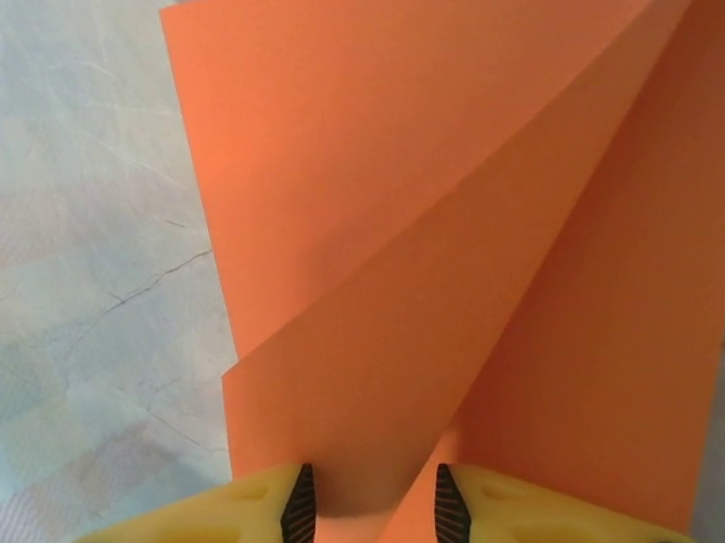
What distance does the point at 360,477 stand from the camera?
0.09 metres

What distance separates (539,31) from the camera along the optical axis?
0.203ft

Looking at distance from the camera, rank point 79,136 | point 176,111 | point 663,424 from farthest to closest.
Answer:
1. point 79,136
2. point 176,111
3. point 663,424

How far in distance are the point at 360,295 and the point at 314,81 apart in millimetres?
35

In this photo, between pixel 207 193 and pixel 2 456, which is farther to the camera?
pixel 2 456

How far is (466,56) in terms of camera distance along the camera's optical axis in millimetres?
68

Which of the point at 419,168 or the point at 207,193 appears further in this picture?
the point at 207,193

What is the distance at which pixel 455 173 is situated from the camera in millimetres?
73

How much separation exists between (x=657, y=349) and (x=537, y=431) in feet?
0.07

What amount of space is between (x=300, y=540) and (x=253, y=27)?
3.31 inches

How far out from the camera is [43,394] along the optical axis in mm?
232

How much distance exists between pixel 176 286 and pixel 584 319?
0.332ft

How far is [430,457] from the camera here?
0.09 metres

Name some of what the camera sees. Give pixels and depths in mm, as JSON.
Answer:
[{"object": "table", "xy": [65, 236], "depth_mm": 165}]

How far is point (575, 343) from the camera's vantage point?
2.80 inches

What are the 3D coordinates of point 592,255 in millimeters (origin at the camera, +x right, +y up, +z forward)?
(29, 2, 67)

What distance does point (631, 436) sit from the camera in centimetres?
7.1

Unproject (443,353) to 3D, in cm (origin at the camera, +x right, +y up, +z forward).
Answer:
(1.2, -1.2, 8.0)
